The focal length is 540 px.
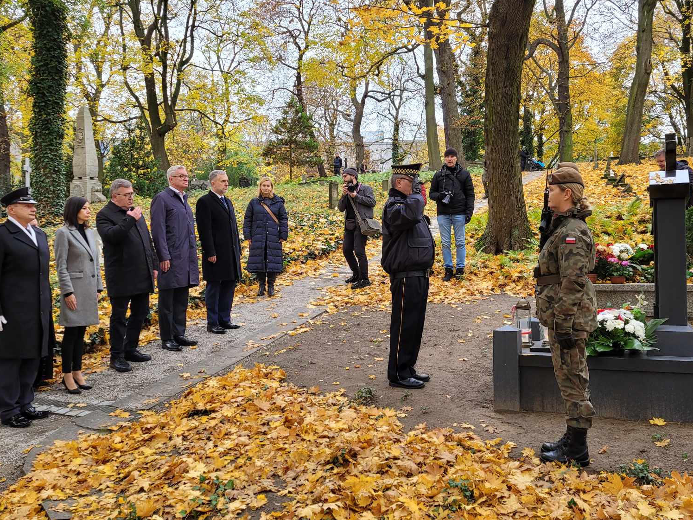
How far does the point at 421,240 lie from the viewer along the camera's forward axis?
5.13m

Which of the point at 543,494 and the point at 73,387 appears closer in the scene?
the point at 543,494

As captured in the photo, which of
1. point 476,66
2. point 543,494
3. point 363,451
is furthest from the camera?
point 476,66

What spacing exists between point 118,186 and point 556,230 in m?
4.72

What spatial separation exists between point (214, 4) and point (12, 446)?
23.5 meters

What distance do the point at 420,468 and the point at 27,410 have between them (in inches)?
148

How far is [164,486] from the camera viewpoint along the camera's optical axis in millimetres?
3627

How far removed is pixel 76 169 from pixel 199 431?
19190 millimetres

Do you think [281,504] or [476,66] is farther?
[476,66]

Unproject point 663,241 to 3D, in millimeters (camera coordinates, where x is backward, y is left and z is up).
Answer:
(-4872, -2851, 167)

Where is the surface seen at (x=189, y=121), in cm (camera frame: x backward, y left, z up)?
(-3980, 1150, 1015)

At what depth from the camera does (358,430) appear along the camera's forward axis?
4.23 metres

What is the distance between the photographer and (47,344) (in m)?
5.34

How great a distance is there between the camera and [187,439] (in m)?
4.42

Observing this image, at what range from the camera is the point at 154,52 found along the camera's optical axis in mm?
21082

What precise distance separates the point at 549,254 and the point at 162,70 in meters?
21.8

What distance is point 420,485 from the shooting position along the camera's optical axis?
3.35 meters

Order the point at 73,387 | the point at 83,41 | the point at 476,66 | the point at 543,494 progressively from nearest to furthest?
the point at 543,494 → the point at 73,387 → the point at 83,41 → the point at 476,66

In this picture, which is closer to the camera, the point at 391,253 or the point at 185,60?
the point at 391,253

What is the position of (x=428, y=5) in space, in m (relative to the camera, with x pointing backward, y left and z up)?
(-16.51, -2.49, 7.74)

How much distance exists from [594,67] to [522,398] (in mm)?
30131

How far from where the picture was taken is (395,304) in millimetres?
5258

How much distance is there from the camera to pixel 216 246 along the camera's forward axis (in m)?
7.62
